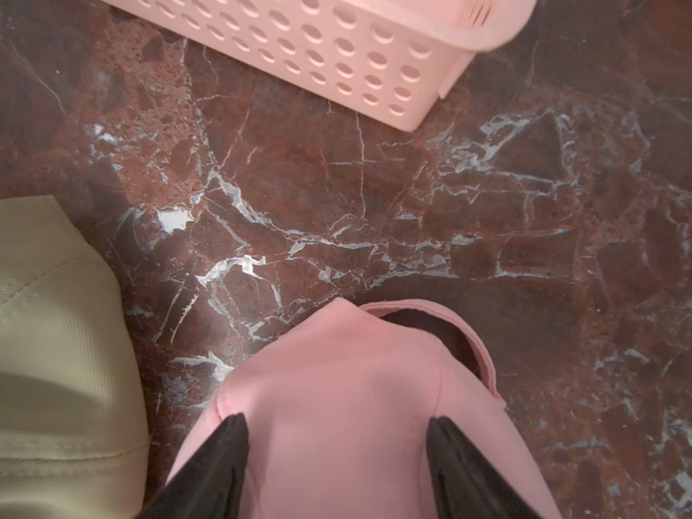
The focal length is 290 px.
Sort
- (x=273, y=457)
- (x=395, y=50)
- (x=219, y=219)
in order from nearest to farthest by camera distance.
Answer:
1. (x=273, y=457)
2. (x=395, y=50)
3. (x=219, y=219)

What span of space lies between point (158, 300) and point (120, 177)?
0.243 ft

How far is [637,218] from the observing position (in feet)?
0.598

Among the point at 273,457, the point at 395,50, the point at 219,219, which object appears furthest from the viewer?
the point at 219,219

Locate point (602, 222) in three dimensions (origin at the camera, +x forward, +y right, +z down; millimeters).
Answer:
(181, 154, -21)

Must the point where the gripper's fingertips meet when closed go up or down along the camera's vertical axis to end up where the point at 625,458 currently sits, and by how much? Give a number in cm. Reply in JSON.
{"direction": "down", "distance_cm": 5.8}

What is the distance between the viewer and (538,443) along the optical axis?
0.576ft

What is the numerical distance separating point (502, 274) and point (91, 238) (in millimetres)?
249

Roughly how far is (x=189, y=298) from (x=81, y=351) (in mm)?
58

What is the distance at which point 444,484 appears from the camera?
0.083 metres

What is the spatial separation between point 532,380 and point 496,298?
0.162 feet

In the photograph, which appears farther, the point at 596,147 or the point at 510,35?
the point at 596,147

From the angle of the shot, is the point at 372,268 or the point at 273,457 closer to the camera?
the point at 273,457

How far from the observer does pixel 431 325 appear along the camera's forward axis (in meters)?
0.176

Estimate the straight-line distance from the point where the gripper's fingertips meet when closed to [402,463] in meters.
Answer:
0.022

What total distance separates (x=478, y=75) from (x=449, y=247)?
0.328ft

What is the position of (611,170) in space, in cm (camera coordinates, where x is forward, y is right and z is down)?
(18.3, 16.0, -5.0)

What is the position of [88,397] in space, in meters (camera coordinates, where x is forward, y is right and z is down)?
(0.115, -0.106, 0.053)

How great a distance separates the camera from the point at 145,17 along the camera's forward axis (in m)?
0.169

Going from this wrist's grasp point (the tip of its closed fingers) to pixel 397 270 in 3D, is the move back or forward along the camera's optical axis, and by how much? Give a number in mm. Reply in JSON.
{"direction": "forward", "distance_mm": 82}

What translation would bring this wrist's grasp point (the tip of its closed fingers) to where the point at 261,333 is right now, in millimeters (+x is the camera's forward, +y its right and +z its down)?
(78, -48, -10)

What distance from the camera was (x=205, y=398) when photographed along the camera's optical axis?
170 mm

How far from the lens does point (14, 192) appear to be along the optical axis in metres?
0.171

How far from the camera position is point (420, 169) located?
0.587ft

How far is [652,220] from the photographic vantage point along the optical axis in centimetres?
18.2

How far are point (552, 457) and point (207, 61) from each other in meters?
0.304
